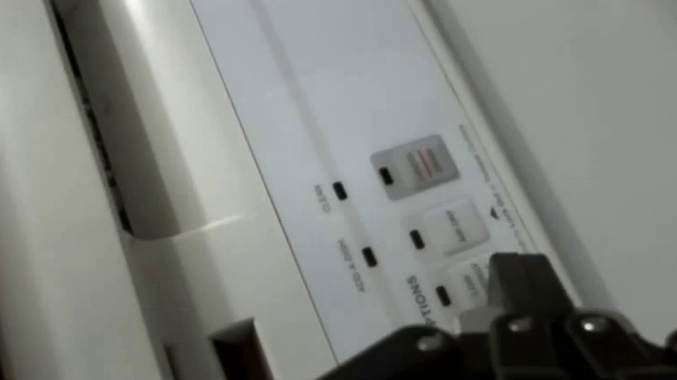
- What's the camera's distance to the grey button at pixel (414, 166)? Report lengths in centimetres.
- 19.9 cm.
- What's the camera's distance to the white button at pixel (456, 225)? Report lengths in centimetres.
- 19.4 cm.
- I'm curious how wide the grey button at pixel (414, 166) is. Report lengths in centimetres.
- 1.7 cm.
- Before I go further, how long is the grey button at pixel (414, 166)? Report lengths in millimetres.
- 24 mm.
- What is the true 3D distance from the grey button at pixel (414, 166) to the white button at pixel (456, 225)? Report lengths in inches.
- 0.9 in.
